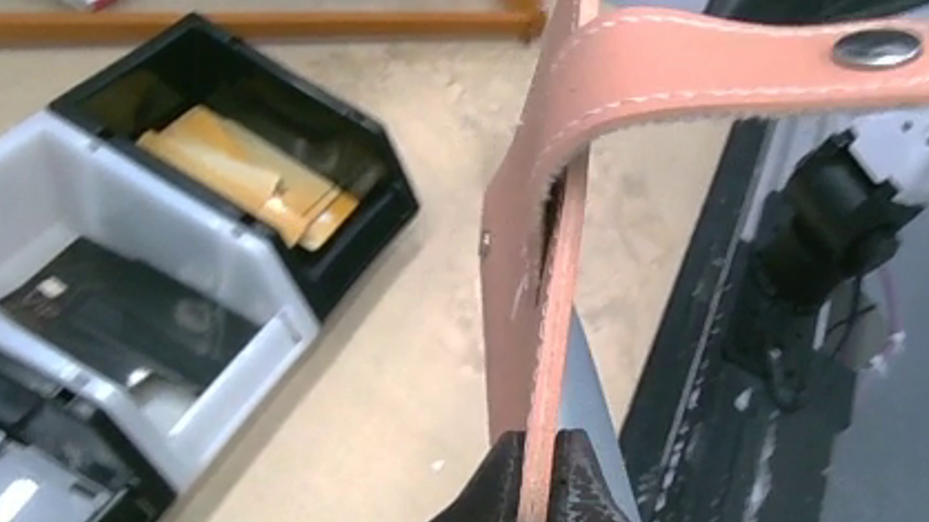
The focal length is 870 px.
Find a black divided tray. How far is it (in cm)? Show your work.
Pixel: (192, 65)
Edges: (131, 51), (384, 247)
Size in the image = √((384 - 131)² + (247 - 51)²) = 320 px
Actual size ≈ 18.5 cm
Distance from the camera = focal length · actual size / size in the image = 870 · 18.5 / 320 = 50.3 cm
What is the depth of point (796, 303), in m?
0.68
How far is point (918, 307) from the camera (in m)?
0.77
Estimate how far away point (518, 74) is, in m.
0.75
